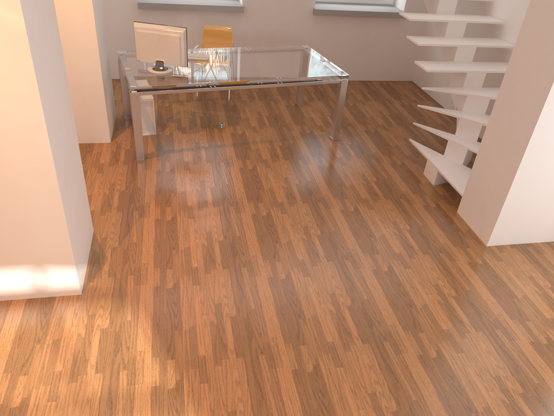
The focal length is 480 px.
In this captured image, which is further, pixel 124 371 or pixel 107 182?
pixel 107 182

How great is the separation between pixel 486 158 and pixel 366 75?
363cm

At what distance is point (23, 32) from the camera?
2246 millimetres

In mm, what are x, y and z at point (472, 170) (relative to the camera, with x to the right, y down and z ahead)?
(1683, -323, 4128)

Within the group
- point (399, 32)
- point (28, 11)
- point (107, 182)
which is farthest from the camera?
point (399, 32)

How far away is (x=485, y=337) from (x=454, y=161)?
2167 mm

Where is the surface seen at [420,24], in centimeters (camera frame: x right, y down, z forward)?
(206, -264, 691)

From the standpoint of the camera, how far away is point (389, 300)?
3369mm

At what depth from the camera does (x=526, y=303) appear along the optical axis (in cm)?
345

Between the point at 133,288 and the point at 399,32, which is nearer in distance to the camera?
the point at 133,288

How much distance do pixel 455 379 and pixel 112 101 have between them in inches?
171

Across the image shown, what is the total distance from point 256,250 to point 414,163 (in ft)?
7.54

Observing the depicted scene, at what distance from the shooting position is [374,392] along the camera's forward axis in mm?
2736

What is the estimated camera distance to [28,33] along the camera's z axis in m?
2.29

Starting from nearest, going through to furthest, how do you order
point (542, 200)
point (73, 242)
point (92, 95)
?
point (73, 242) → point (542, 200) → point (92, 95)

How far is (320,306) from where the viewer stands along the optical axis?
10.7 ft

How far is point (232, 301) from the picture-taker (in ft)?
10.6

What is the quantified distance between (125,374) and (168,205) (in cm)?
172

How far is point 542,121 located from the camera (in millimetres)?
3369

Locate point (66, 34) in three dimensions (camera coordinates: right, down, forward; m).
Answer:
(-1.90, -1.57, 4.33)

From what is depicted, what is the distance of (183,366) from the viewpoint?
110 inches

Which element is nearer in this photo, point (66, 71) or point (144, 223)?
point (144, 223)

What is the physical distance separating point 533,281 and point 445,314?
2.93 feet
